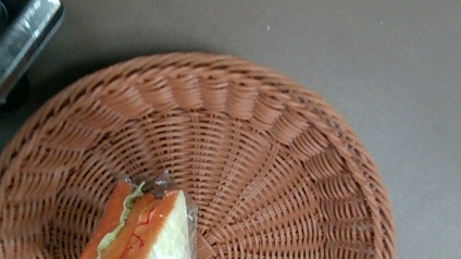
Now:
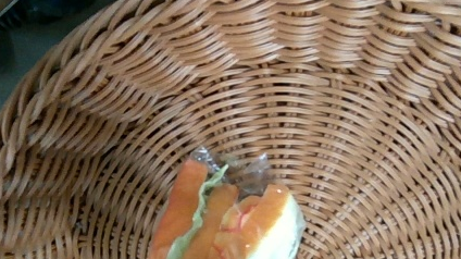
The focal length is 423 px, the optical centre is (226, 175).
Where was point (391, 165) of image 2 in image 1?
[240, 163]
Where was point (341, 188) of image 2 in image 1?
[212, 183]
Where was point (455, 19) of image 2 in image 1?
[237, 79]
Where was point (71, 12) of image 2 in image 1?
[14, 110]
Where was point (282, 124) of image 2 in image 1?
[166, 151]
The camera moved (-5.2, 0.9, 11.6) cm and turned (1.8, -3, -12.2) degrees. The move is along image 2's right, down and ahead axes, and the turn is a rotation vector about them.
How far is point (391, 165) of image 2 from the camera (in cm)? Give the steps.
In image 1: (240, 163)
Lens distortion: small
Without the rotation = (240, 163) rotated by (-1.8, 3, 12.2) degrees = (263, 182)
Disparity in x = 263 - 391 = -128 px
Pixels from centre = 263 - 226 = 37 px
Depth = (focal length * move right - pixels from centre * move ahead) / disparity = (423 * (-5.2) - 37 * 11.6) / (-128) = (-2199.6 - 429.2) / (-128) = -2628.8 / (-128) = 20.5 cm
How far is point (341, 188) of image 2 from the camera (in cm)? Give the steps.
In image 1: (212, 183)
Lens distortion: small
Without the rotation = (212, 183) rotated by (-1.8, 3, 12.2) degrees = (231, 195)
Disparity in x = 231 - 341 = -110 px
Pixels from centre = 231 - 226 = 5 px
Depth = (focal length * move right - pixels from centre * move ahead) / disparity = (423 * (-5.2) - 5 * 11.6) / (-110) = (-2199.6 - 58) / (-110) = -2257.6 / (-110) = 20.5 cm
